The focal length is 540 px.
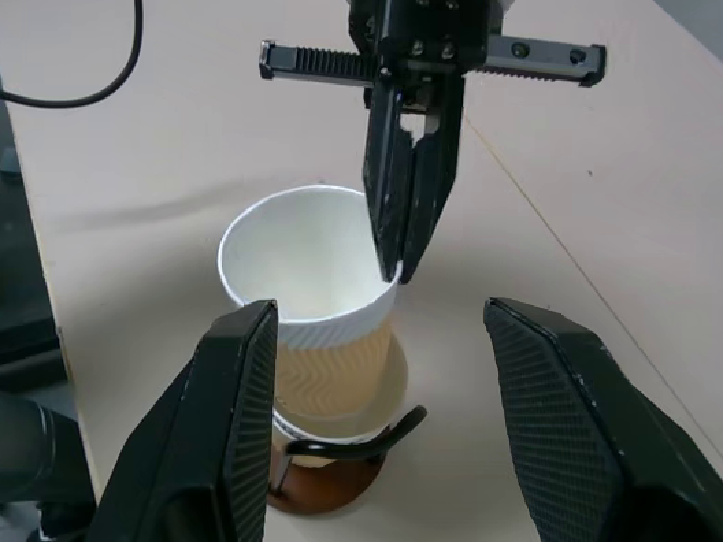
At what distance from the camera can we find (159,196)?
41.5 cm

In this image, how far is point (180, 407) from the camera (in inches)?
2.67

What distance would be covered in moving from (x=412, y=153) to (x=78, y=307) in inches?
10.88

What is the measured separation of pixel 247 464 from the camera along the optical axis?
69 mm

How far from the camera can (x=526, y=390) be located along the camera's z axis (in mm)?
87

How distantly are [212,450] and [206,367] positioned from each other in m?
0.014

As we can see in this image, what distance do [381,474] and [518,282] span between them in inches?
7.69

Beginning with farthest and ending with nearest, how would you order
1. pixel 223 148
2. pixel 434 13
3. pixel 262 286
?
pixel 223 148
pixel 262 286
pixel 434 13

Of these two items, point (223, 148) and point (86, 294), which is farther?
point (223, 148)

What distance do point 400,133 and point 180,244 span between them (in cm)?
26.1

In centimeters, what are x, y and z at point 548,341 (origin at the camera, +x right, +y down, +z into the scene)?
(2.7, 1.0, 8.1)

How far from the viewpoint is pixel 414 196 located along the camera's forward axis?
187mm

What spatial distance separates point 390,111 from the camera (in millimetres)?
185

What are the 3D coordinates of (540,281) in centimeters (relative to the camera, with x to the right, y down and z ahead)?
(14.6, 0.8, 45.7)

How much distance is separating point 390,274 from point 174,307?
232 mm

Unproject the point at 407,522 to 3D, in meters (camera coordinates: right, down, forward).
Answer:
(0.028, 0.155, 0.338)

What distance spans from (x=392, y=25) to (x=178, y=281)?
0.269 m

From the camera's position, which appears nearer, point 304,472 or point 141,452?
point 141,452

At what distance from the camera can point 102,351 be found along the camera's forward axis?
13.62 inches

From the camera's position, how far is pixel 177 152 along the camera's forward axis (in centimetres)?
44.0

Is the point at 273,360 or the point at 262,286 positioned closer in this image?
the point at 273,360

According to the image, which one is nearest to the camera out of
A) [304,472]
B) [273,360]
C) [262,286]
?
[273,360]

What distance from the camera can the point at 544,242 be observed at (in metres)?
0.480
